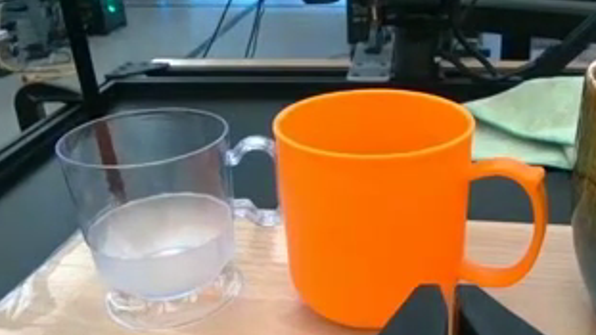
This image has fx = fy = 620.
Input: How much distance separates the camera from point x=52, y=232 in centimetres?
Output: 43.6
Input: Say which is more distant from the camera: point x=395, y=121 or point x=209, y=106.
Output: point x=209, y=106
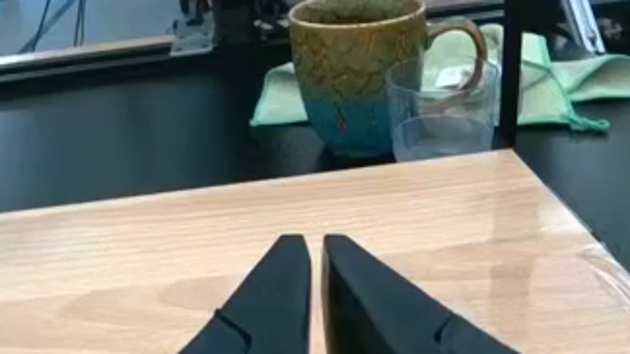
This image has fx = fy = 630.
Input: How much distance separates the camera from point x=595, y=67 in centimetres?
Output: 54.8
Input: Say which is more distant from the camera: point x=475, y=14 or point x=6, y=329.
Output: point x=475, y=14
